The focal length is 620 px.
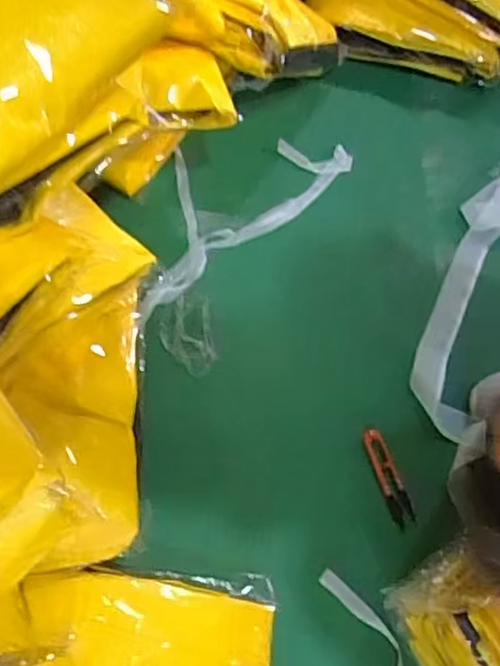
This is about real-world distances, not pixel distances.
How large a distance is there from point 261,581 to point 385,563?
6.56 inches

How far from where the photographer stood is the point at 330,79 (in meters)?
0.99

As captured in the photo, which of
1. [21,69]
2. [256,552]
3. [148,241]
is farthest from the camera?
[148,241]

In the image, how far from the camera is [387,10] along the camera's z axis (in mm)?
985

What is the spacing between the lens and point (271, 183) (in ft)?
3.07

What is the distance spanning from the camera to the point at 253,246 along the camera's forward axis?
92.2 cm

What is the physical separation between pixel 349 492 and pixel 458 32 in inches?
28.59

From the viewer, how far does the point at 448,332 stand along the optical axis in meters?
0.89

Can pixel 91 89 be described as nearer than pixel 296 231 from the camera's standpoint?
Yes

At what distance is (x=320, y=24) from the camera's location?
0.93 m

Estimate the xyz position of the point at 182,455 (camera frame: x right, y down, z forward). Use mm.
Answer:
(-91, 158, 826)

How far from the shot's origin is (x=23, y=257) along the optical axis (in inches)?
19.10

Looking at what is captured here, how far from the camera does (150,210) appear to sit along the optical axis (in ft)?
2.95

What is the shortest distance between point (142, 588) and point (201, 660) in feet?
0.31

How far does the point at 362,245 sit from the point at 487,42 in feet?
1.27

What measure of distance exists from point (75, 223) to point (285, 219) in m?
0.37

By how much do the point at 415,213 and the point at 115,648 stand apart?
699 millimetres

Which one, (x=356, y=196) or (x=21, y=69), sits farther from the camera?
(x=356, y=196)

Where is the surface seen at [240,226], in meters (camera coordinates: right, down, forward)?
(-0.015, -0.157, 0.897)

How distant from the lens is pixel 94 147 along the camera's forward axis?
47.8cm

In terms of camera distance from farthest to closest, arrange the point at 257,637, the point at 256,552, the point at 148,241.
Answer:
the point at 148,241
the point at 256,552
the point at 257,637

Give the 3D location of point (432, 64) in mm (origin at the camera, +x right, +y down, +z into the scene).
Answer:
(296, -440, 1018)

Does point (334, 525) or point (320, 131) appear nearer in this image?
point (334, 525)
